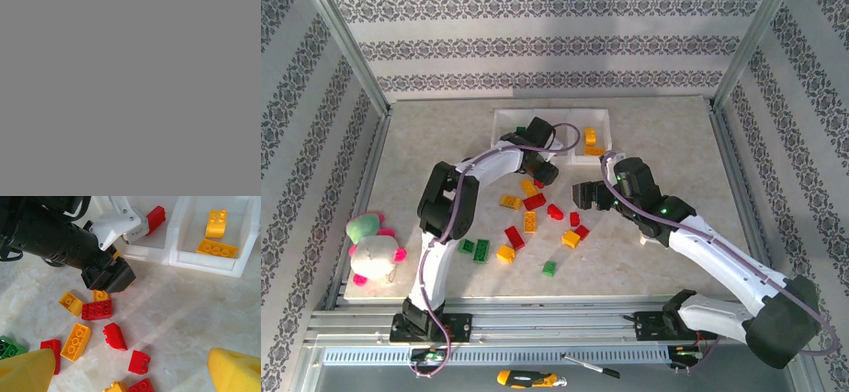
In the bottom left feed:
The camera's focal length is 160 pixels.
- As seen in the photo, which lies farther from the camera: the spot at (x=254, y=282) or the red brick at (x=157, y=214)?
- The farther one is the red brick at (x=157, y=214).
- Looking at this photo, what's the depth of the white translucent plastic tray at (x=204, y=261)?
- Estimated at 272 millimeters.
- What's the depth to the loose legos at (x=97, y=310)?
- Depth: 310 millimeters.
